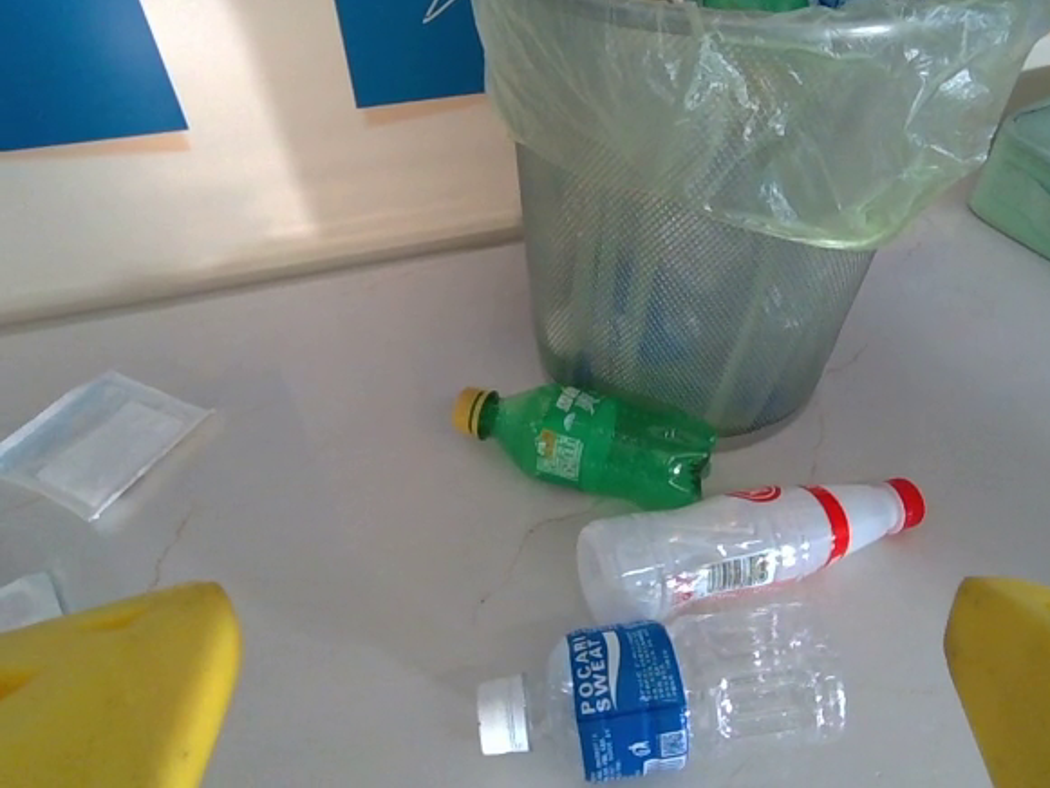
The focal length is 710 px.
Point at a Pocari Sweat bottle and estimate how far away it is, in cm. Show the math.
Position in the image: (637, 698)
Edges: (479, 722), (833, 669)
Size in pixels = sqrt((833 - 479)^2 + (722 - 669)^2) = 358 px
Actual size ≈ 15.7 cm
Distance = focal length * actual size / size in pixels = 710 * 15.7 / 358 = 31.1 cm
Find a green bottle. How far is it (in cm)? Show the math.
Position in the image: (571, 436)
Edges: (455, 407), (705, 471)
Size in pixels = sqrt((705 - 455)^2 + (471 - 407)^2) = 258 px
Actual size ≈ 15.9 cm
Distance = focal length * actual size / size in pixels = 710 * 15.9 / 258 = 43.8 cm
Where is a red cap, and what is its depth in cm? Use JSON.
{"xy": [909, 494], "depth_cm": 41.2}
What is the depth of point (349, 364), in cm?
52.7
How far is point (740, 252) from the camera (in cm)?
34.9
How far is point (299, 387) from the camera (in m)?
0.510
